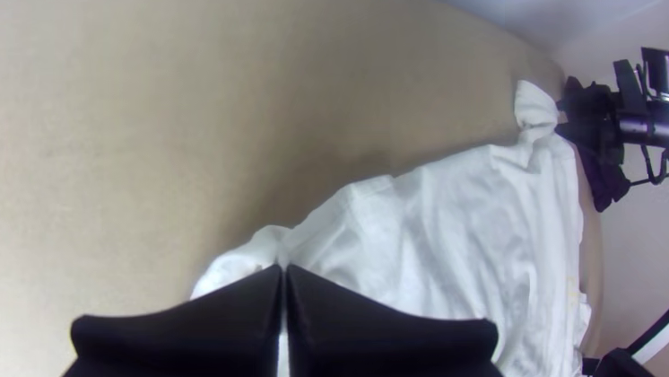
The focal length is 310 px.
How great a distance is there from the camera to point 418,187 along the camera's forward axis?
8.44 inches

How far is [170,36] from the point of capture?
150mm

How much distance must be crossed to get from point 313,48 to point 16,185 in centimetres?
20.3

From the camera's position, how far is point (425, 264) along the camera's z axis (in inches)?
7.99

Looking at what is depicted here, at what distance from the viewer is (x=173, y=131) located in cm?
14.4

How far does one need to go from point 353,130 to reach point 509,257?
0.209 m

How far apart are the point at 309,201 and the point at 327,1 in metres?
0.162

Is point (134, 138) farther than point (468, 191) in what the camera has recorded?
No

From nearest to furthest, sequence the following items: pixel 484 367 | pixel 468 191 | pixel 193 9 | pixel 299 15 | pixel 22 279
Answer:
1. pixel 484 367
2. pixel 22 279
3. pixel 193 9
4. pixel 299 15
5. pixel 468 191

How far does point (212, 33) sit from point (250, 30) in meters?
0.026

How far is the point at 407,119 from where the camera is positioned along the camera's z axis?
0.227 metres

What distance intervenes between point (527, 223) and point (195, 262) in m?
0.333

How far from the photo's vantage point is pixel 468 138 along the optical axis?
265 mm

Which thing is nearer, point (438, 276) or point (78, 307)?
point (78, 307)

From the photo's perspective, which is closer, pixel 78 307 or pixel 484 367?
pixel 484 367

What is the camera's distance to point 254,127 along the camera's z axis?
16.6 centimetres

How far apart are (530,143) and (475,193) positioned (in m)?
0.148

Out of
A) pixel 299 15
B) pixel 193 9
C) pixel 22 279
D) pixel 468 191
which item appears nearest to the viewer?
pixel 22 279

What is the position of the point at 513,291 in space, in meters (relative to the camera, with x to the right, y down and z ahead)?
(0.189, 0.102, 0.269)

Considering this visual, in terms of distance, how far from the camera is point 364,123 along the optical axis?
0.206 m

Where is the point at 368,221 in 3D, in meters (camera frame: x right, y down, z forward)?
(0.020, 0.019, 0.179)

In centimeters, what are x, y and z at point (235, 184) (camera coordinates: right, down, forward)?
(-5.1, -0.2, 15.5)

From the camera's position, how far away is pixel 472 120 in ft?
0.903
